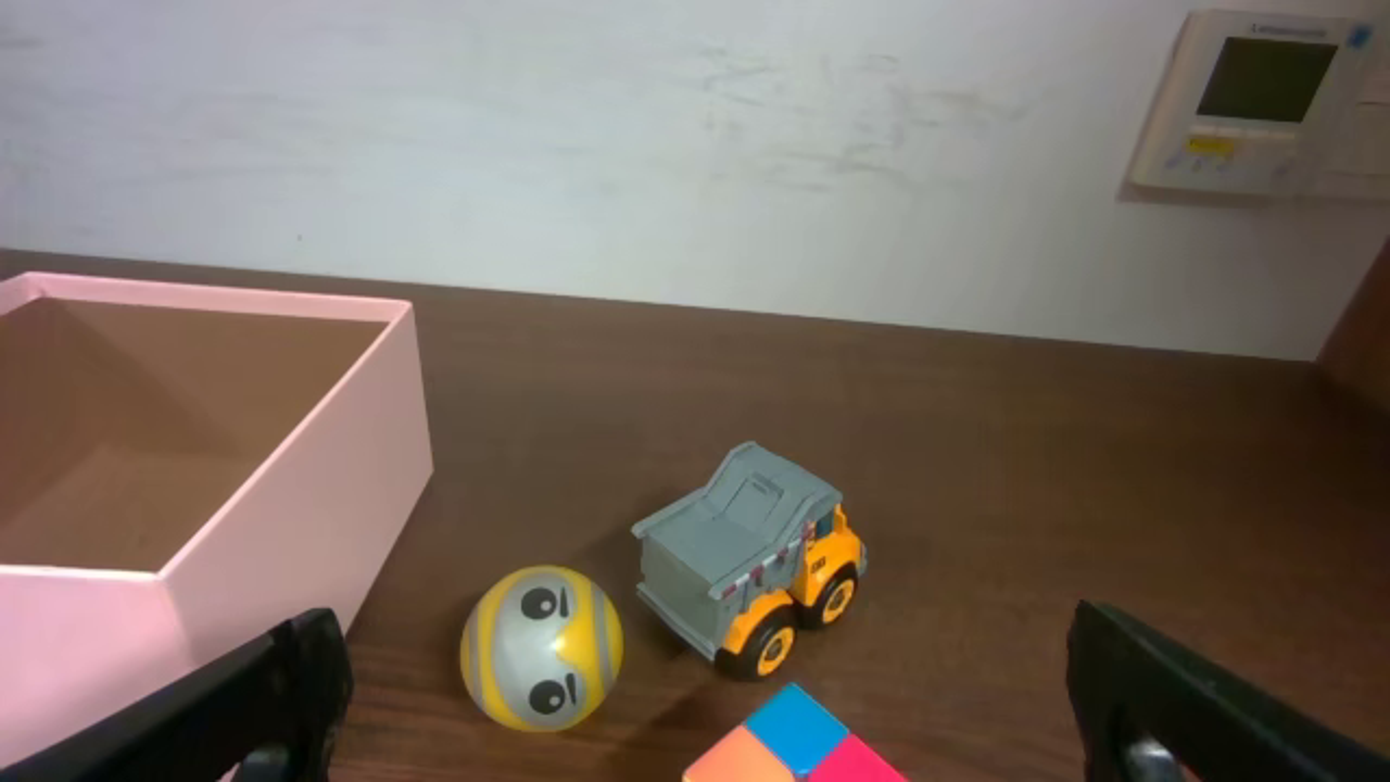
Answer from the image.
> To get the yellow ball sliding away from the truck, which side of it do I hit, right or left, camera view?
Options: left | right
right
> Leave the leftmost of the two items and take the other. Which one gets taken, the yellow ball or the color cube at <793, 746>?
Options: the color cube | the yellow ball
the color cube
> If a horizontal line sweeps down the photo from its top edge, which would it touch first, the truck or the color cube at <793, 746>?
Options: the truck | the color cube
the truck
